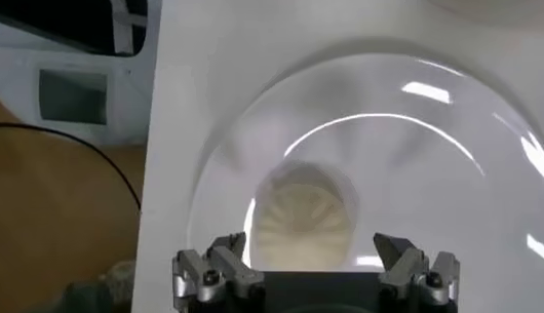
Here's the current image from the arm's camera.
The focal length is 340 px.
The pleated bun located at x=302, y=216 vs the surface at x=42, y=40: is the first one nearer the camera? Yes.
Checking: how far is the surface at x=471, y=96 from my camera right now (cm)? The camera is 26.6cm from the surface at x=471, y=96.
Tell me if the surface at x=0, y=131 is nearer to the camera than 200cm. Yes.
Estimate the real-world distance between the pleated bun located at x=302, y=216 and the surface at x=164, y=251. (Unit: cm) Roughly 13.6cm.
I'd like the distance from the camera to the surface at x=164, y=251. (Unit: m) Maybe 0.304m.
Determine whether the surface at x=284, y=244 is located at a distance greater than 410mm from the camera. No.
